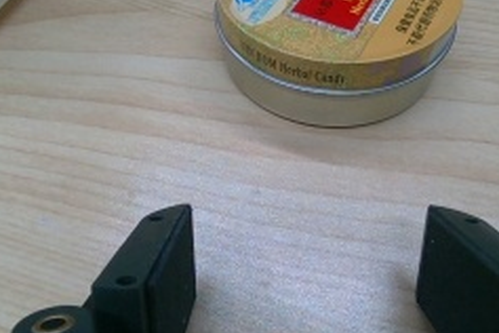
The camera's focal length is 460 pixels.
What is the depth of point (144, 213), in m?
0.12
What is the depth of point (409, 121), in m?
0.13
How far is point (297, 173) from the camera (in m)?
0.12
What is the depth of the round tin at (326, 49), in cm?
12.5
